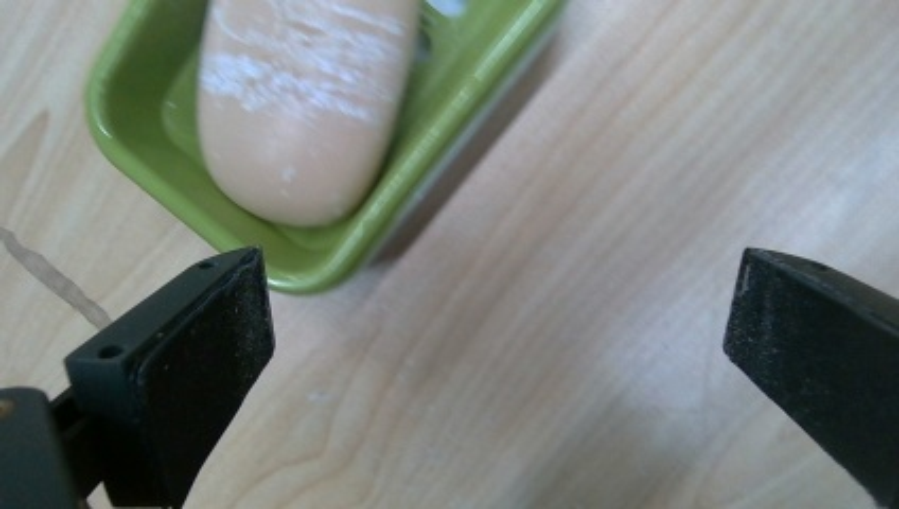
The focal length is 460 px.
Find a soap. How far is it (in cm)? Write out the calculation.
Location: (304, 58)
Edge pixels: (198, 113), (395, 113)
Span in the image = 395 - 198 = 197 px
Real span ≈ 5.4 cm
Depth = focal length * real span / span in the image = 460 * 5.4 / 197 = 12.6 cm
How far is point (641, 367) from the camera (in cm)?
16.2
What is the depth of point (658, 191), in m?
0.151
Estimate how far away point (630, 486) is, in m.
0.171
